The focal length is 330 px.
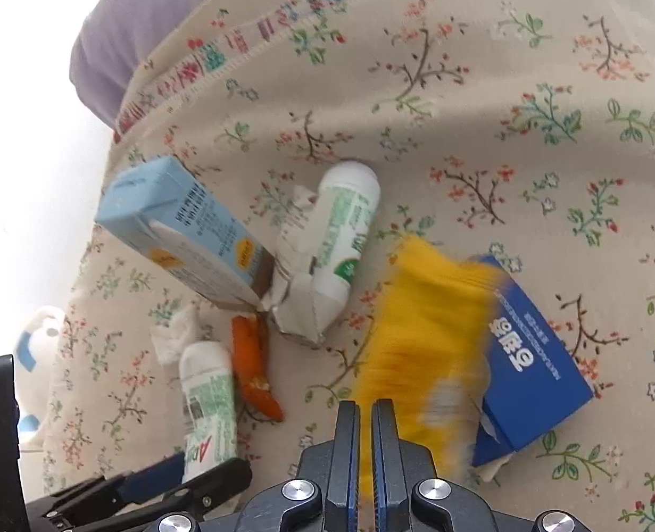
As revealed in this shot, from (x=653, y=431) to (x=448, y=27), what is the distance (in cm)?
23.7

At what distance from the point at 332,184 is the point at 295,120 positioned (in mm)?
46

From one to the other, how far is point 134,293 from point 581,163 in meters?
0.360

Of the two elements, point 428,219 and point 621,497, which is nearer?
point 621,497

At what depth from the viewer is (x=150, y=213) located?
15.7cm

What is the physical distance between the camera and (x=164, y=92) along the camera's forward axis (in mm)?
242

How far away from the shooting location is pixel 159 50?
0.221 metres

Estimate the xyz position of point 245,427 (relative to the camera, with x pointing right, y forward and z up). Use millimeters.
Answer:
(-52, 211, -96)

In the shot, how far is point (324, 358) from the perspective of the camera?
0.210m

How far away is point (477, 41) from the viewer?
0.174 meters

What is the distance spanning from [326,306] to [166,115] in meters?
0.189

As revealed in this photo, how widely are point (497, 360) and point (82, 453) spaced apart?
0.350 m

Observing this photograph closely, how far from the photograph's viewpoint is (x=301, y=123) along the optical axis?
8.48 inches

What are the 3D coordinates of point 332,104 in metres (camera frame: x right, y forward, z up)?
(0.001, 0.208, 0.094)

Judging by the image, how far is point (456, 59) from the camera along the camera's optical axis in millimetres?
182

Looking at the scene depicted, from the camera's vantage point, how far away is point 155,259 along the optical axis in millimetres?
196

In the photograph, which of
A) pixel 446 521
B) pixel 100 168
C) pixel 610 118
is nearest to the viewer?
pixel 446 521

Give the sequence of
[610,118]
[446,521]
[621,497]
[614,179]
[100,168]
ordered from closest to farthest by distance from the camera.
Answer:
[446,521], [621,497], [610,118], [614,179], [100,168]

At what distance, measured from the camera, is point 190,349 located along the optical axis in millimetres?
226

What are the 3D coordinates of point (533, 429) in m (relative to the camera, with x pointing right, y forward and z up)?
(0.084, 0.128, -0.066)

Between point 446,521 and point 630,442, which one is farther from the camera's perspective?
point 630,442

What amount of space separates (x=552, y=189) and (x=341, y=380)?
16.8 cm

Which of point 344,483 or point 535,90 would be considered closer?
point 344,483
